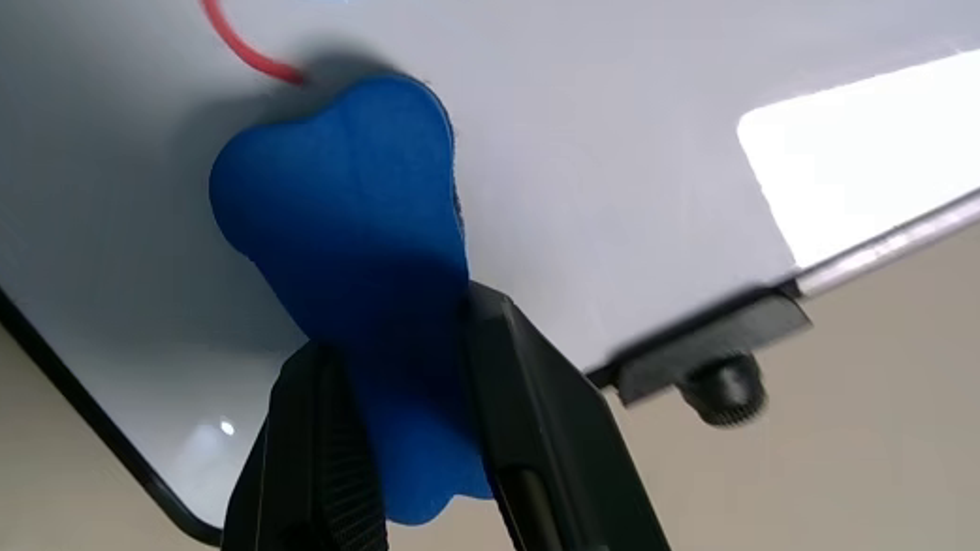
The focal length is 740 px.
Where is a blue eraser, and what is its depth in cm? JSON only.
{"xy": [337, 198], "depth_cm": 12.1}
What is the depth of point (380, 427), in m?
0.13
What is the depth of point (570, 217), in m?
0.15
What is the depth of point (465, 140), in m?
0.14
